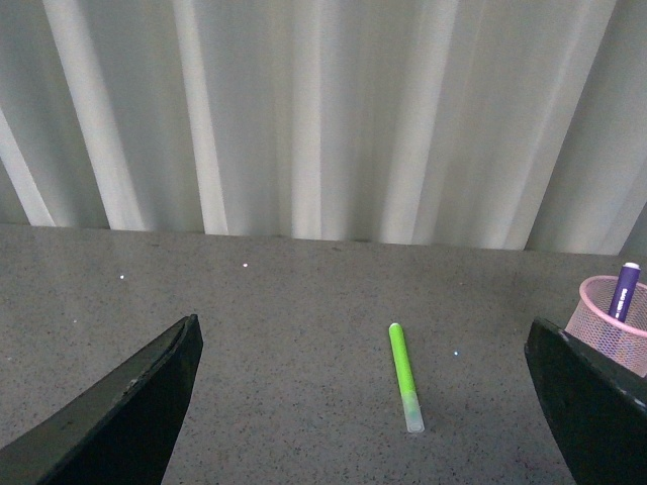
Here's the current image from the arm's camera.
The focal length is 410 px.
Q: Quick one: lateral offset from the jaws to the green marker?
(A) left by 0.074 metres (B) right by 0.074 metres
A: (B)
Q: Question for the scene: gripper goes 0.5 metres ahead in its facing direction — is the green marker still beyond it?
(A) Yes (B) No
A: (B)
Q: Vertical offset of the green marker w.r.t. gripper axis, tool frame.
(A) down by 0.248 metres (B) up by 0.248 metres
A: (A)
